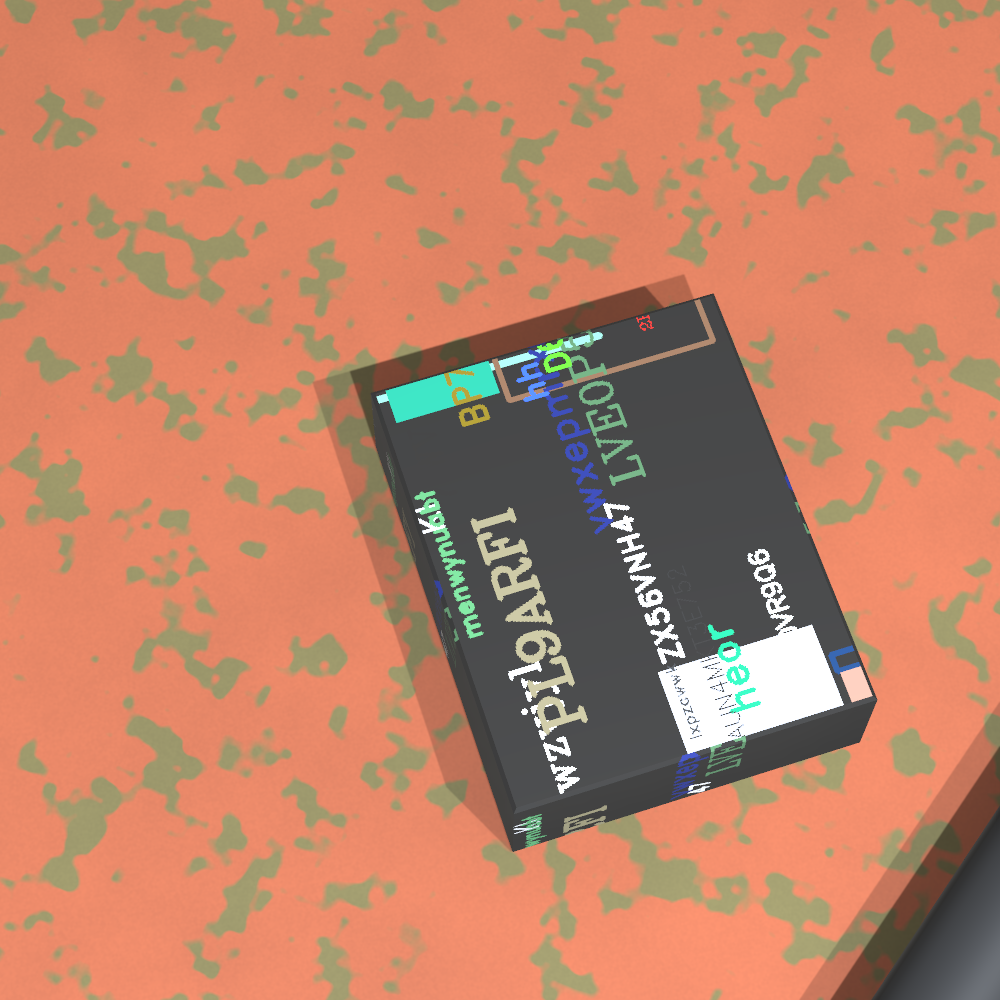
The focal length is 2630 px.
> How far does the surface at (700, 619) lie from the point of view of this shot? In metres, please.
0.501 m
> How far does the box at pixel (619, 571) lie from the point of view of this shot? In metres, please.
0.505 m
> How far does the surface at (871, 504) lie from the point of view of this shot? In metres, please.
0.540 m
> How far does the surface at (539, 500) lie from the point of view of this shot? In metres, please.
0.510 m
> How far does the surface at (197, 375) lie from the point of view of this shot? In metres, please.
0.551 m
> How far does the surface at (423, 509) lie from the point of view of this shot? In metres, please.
0.510 m
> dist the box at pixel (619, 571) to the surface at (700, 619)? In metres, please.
0.018 m
